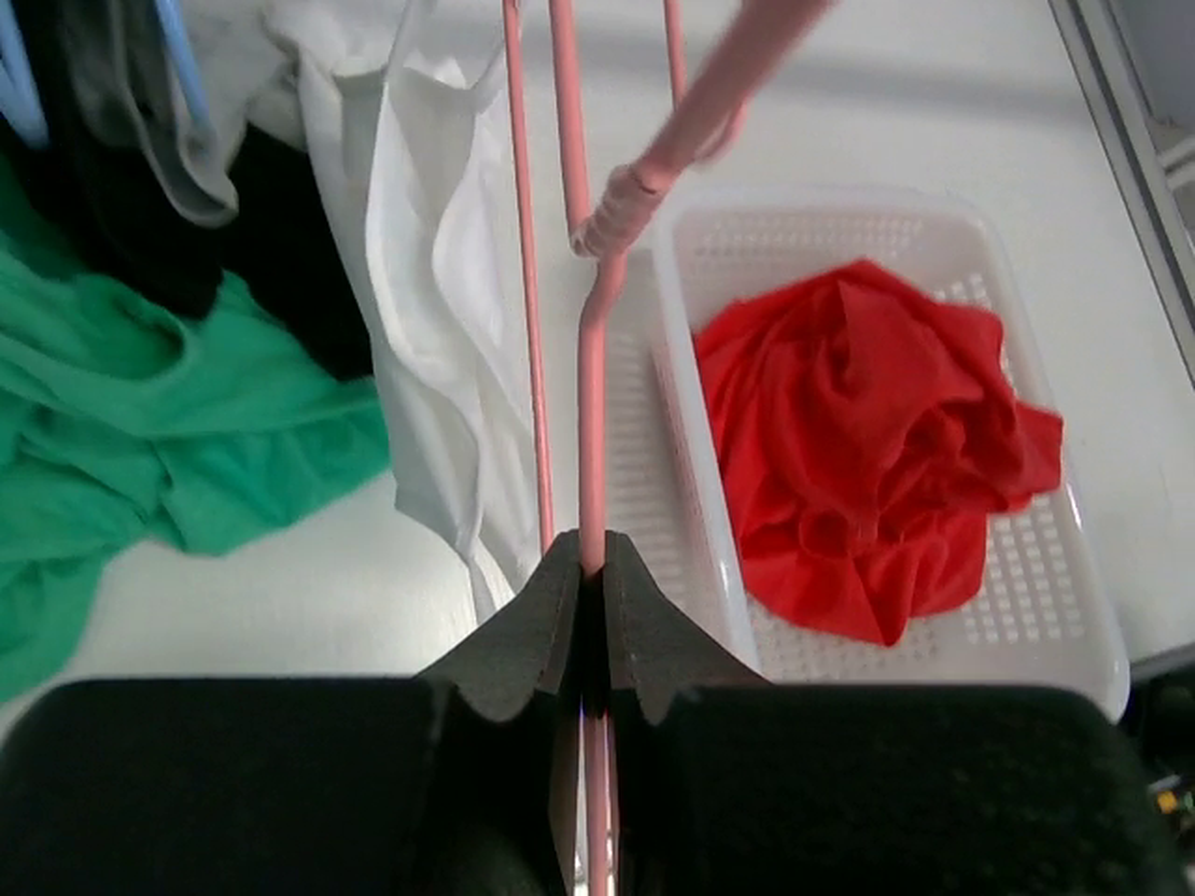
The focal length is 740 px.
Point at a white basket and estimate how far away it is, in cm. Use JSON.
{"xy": [1039, 626], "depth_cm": 47.3}
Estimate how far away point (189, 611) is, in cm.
37.7
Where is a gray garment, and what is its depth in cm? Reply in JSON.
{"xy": [122, 75], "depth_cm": 25.5}
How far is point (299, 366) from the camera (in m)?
0.38
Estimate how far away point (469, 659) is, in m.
0.08
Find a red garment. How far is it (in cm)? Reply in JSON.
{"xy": [872, 430], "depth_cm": 38.8}
